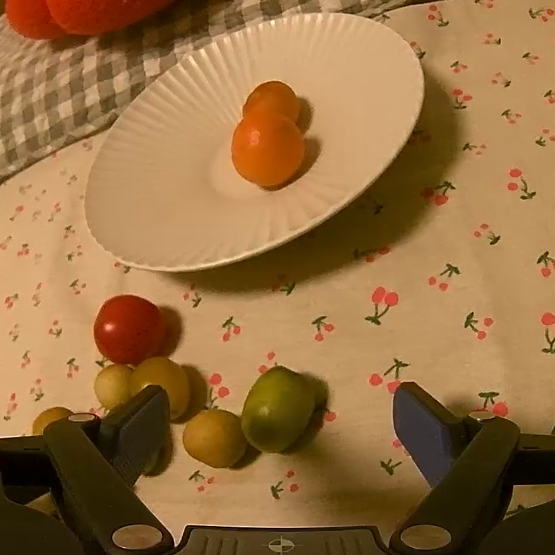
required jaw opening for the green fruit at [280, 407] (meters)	0.03
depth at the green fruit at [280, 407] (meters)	0.19
